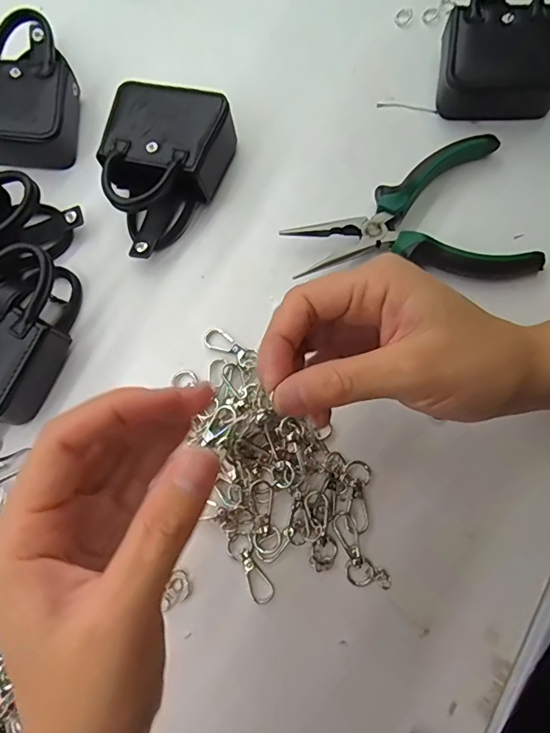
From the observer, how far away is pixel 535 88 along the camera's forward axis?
0.304 meters

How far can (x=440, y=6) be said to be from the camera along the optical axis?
36.1cm

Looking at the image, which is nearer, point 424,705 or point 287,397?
point 287,397

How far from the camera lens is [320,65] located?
0.352 m

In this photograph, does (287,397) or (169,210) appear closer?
(287,397)

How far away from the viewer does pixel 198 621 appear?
0.878 ft

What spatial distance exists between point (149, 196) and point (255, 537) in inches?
8.27

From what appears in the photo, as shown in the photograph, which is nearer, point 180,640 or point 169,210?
point 180,640

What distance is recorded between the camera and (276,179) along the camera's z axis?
333 millimetres

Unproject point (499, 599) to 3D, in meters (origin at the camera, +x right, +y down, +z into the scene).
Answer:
(0.123, 0.128, 0.265)

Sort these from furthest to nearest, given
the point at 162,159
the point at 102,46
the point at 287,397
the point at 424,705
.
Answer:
1. the point at 102,46
2. the point at 162,159
3. the point at 424,705
4. the point at 287,397

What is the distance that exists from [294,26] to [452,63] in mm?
127

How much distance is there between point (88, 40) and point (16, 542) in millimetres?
376

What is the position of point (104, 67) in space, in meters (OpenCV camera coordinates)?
(-0.127, -0.222, 0.361)

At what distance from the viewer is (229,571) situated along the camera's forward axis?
0.272 meters

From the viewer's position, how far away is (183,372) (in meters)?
0.304

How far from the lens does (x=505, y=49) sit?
30.8 centimetres

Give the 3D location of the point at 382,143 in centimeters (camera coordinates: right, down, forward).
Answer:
(7.5, -15.5, 33.8)

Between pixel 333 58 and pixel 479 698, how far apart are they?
415mm

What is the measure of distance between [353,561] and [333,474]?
48 mm

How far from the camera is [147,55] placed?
1.185ft

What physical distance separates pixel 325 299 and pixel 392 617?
0.588 ft

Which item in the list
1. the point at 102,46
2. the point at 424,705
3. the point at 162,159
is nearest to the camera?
the point at 424,705
